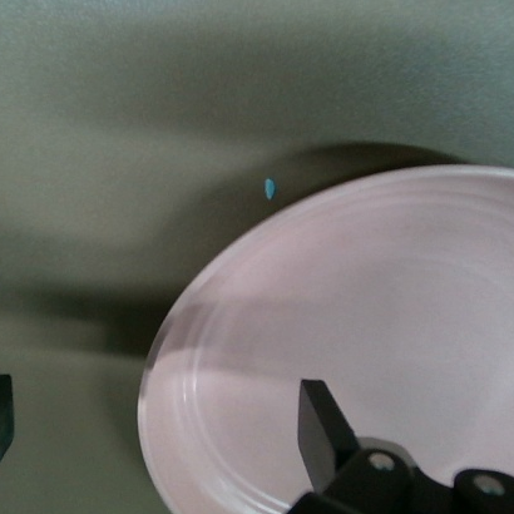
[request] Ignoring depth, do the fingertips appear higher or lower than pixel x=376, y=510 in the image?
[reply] Higher
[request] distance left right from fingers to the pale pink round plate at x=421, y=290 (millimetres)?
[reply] Right 99 mm
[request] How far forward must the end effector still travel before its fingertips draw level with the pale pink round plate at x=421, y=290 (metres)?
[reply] 0.022 m
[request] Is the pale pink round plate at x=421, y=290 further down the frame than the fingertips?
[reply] No
